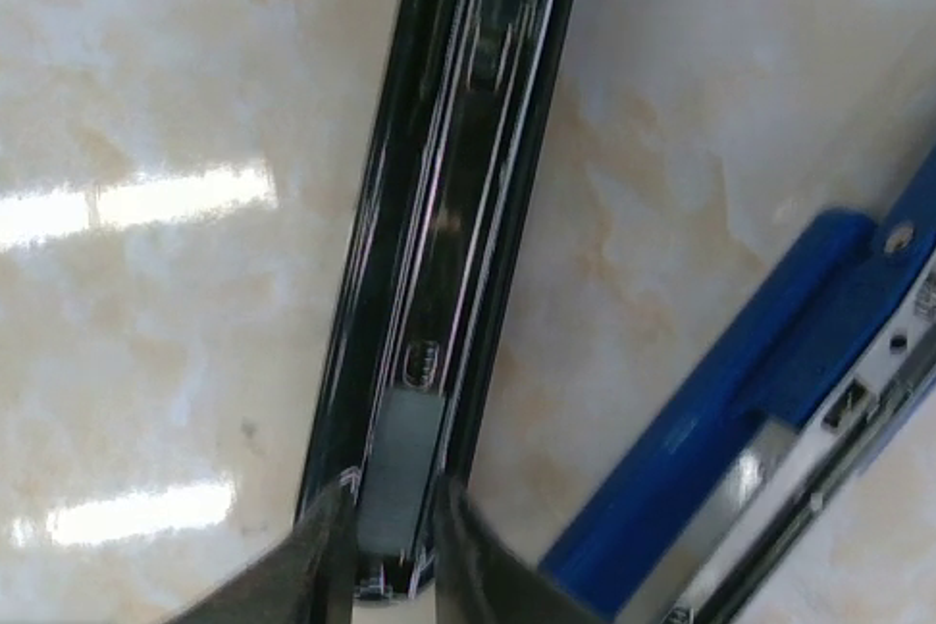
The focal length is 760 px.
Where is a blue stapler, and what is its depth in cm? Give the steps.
Position in the image: (865, 312)
Opposite edges: (769, 280), (915, 402)
Span in the image = sqrt((915 - 769)^2 + (402 - 280)^2) = 190 px
Physical span: about 3.8 cm
Distance = focal length * physical span / span in the image = 760 * 3.8 / 190 = 15.2 cm
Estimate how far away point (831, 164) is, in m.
0.162
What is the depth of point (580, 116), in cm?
15.5
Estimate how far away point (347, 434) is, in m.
0.148
